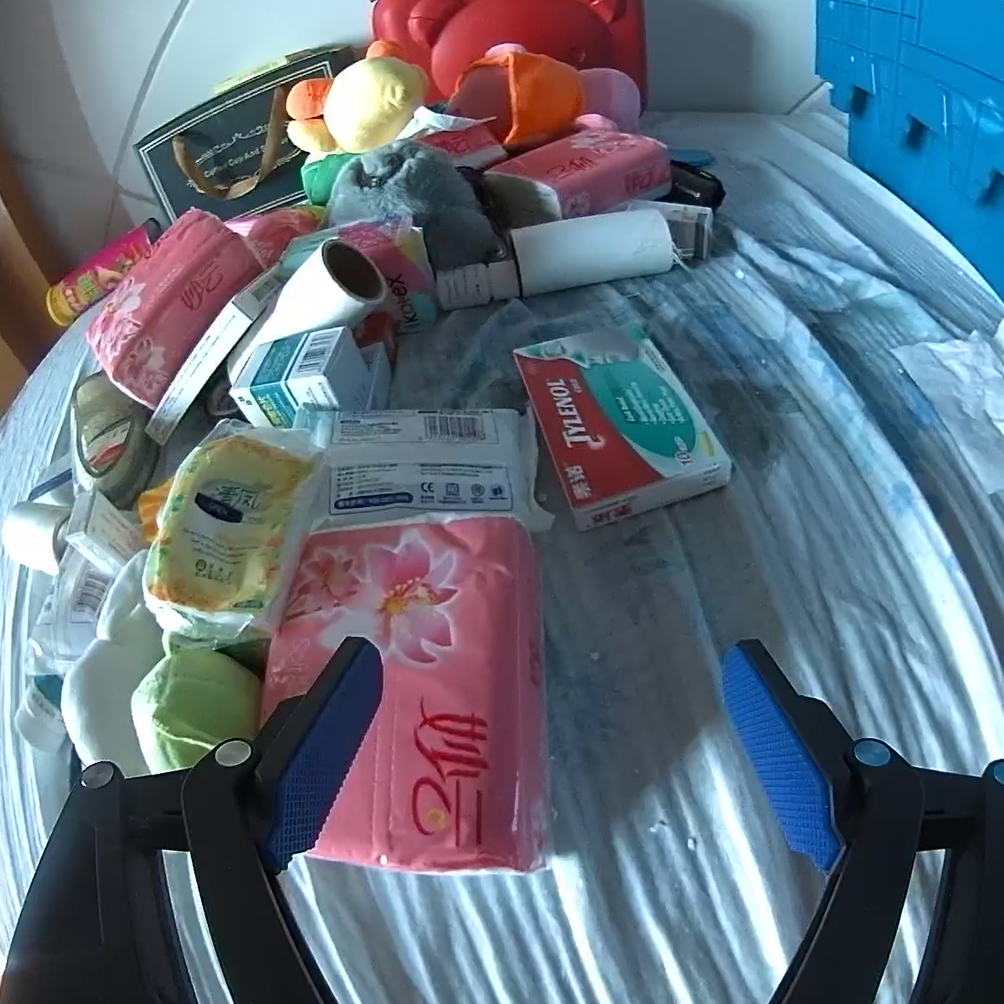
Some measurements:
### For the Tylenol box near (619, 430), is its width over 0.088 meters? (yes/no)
No

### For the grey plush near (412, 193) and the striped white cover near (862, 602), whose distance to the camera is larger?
The grey plush

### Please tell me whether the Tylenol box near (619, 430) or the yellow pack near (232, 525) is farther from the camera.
The Tylenol box

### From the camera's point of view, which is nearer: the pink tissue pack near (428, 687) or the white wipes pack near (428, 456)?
The pink tissue pack

